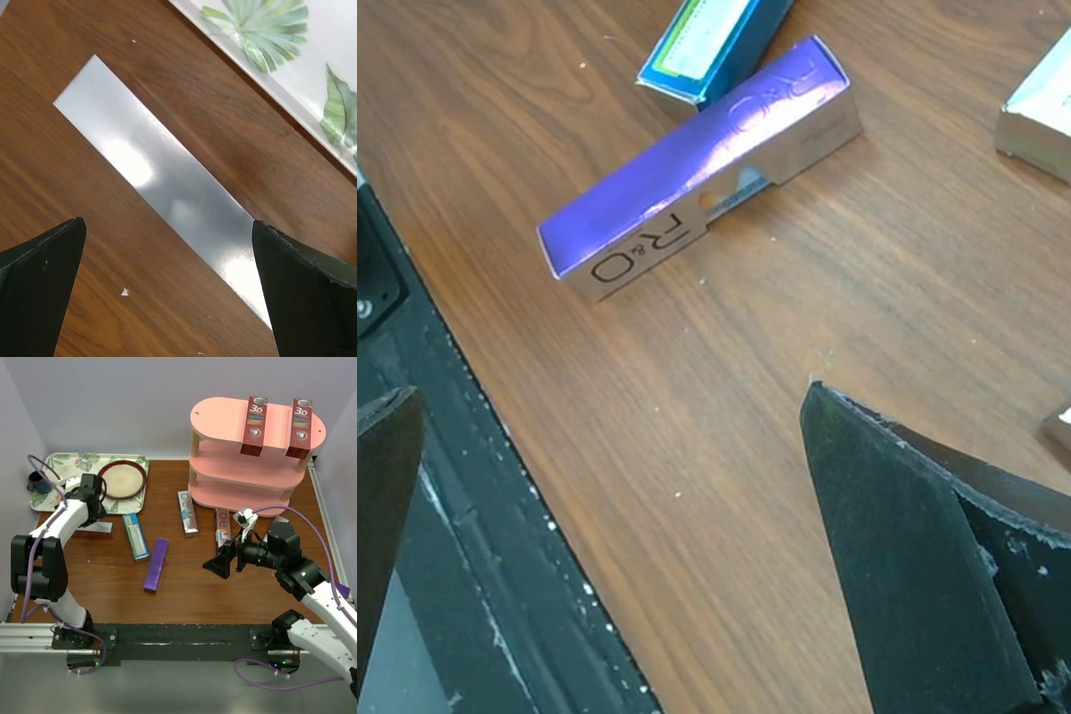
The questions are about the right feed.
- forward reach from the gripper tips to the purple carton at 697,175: 8.0 inches.
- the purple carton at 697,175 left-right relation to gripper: Right.
